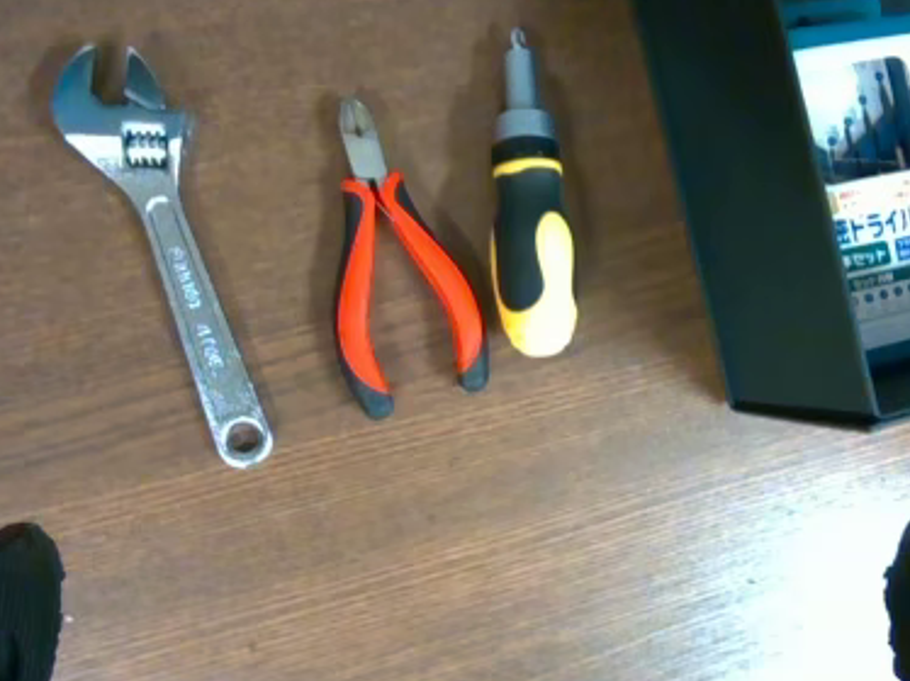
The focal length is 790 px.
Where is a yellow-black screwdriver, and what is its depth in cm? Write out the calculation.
Pixel: (531, 229)
Endpoints: (524, 34), (536, 355)
Span in the image = √((536 - 524)² + (355 - 34)²) = 321 px
Physical span ≈ 11.8 cm
Distance from the camera = focal length × physical span / span in the image = 790 × 11.8 / 321 = 29.0 cm
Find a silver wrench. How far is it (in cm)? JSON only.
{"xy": [127, 134], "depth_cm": 25.9}
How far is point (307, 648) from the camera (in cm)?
27.0
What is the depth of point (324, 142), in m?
0.285
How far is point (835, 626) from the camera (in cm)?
31.3
